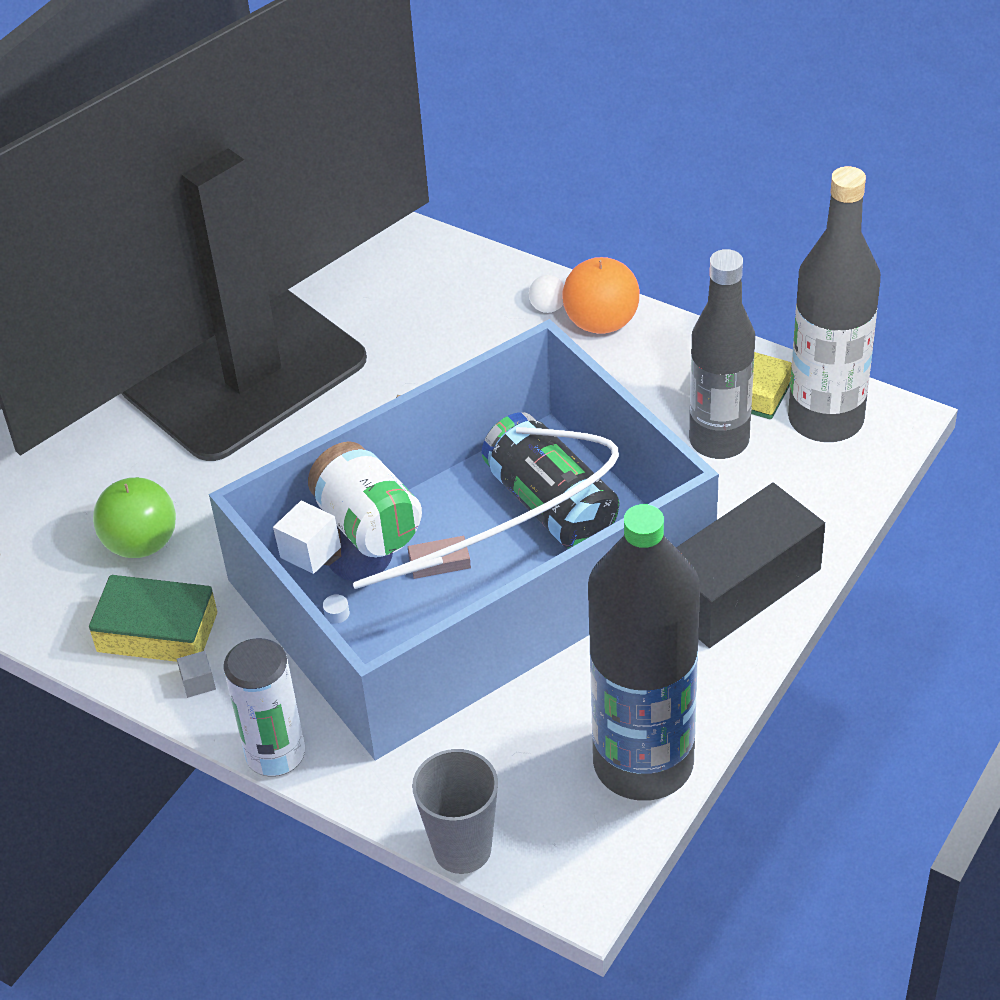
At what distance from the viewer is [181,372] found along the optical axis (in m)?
2.132

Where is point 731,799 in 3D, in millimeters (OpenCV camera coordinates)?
(303, 392, 2697)

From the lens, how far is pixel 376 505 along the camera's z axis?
1816mm

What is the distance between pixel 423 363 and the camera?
2137mm

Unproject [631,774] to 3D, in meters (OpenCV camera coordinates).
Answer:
(0.111, 0.231, 1.732)

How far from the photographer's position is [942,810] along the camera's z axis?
2.669 m

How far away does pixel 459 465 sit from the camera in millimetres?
2032

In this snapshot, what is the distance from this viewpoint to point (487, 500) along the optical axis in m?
1.998

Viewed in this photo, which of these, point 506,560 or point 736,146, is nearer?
point 506,560

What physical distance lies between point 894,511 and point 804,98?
1.883 metres

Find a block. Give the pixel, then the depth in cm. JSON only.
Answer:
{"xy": [449, 561], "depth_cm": 192.7}

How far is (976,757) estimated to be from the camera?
8.932 feet

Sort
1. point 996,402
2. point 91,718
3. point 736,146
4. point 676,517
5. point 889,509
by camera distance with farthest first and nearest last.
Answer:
point 736,146 → point 996,402 → point 91,718 → point 889,509 → point 676,517

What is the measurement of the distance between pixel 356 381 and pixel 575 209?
147.7 centimetres

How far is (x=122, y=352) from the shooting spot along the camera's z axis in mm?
1992

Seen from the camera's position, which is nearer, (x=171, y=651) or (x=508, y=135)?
(x=171, y=651)

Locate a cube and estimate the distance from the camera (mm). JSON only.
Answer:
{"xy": [307, 537], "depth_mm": 1816}

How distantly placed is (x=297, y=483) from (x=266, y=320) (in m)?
0.237

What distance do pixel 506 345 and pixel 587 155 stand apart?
1.719 m
